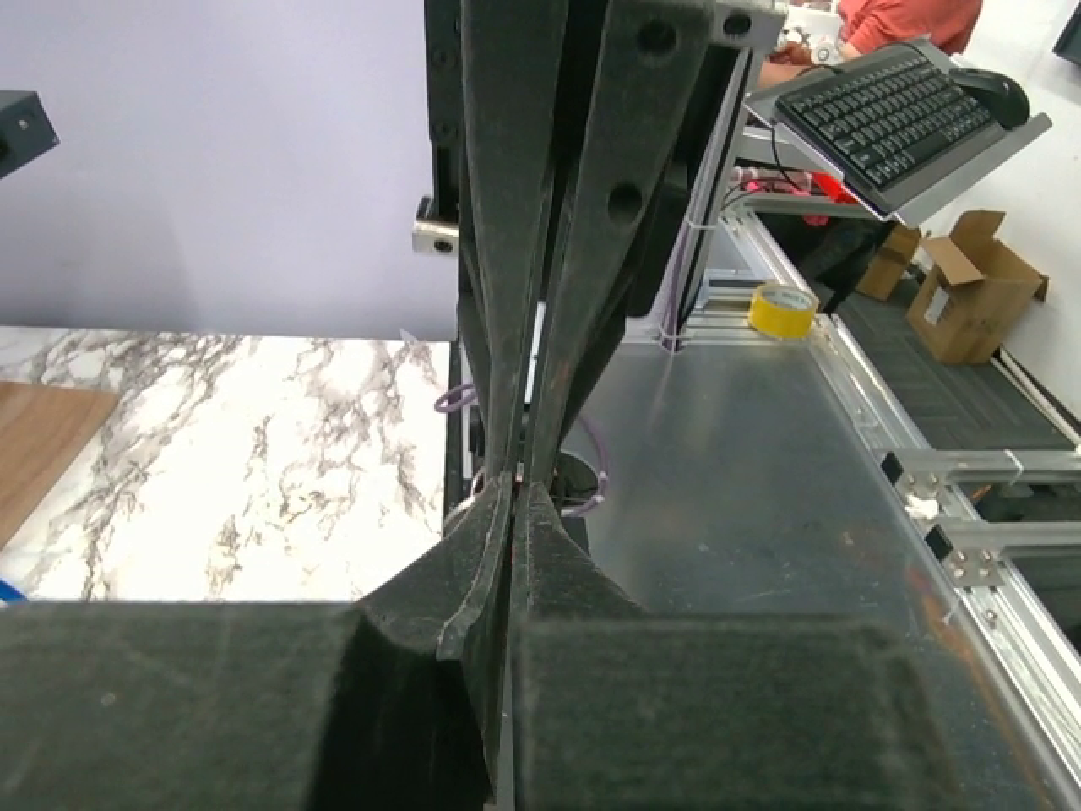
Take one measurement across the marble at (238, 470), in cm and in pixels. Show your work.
Real size ≈ 38.2 cm
Edges: (72, 465), (441, 477)
Apparent size = √((441 - 72)² + (477 - 465)²) = 369 px
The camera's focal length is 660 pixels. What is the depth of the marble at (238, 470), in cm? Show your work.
Distance from the camera = focal length × real size / apparent size = 660 × 38.2 / 369 = 68.3 cm
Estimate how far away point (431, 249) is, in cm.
20.6
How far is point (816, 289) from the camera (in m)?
1.658
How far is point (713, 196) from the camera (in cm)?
80.2
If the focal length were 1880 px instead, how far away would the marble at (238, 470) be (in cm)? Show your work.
Distance from the camera = focal length × real size / apparent size = 1880 × 38.2 / 369 = 194.6 cm
